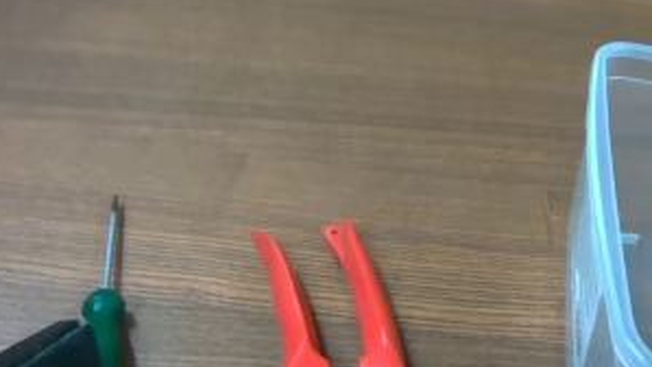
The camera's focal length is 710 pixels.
Say how far the spot at pixel [310, 215] is from the spot at pixel [116, 317]. (Unit: centimetres) Return JSON.
=> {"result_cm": 10.0}
Say how far the spot at pixel [199, 173] is from the spot at pixel [443, 164]. (Unit: centimetres) Return JSON.
=> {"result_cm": 12.9}
Say how far the spot at pixel [68, 296] is from the spot at pixel [94, 291]. (Unit: centimetres) Return JSON.
=> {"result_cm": 1.6}
The spot at pixel [208, 112] vs the spot at pixel [116, 317], which is nearer the lens? Return JSON.
=> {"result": "spot at pixel [116, 317]"}
Depth to the spot at pixel [94, 291], please. (Unit: centimetres) Return JSON.
=> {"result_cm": 30.9}
How far into the scene is the spot at pixel [443, 164], counting from the camera, in centimetres? Return JSON.
=> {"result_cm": 39.0}
